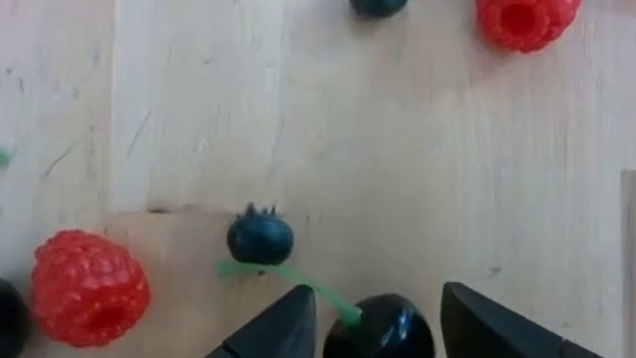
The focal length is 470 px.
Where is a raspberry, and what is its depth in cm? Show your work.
Pixel: (91, 288)
Opposite edges: (90, 233), (90, 345)
Size in the image = 345 - 233 = 112 px
Physical size ≈ 2.5 cm
Depth = focal length * physical size / size in the image = 470 * 2.5 / 112 = 10.5 cm
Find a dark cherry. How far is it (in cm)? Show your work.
Pixel: (378, 350)
Opposite edges: (322, 352), (434, 352)
Size in the image = 434 - 322 = 112 px
Physical size ≈ 2.4 cm
Depth = focal length * physical size / size in the image = 470 * 2.4 / 112 = 10.1 cm
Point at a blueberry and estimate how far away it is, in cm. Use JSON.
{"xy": [258, 236], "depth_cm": 11.1}
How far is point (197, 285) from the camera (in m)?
0.11
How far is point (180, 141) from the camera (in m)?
0.12
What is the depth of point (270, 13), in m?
0.12
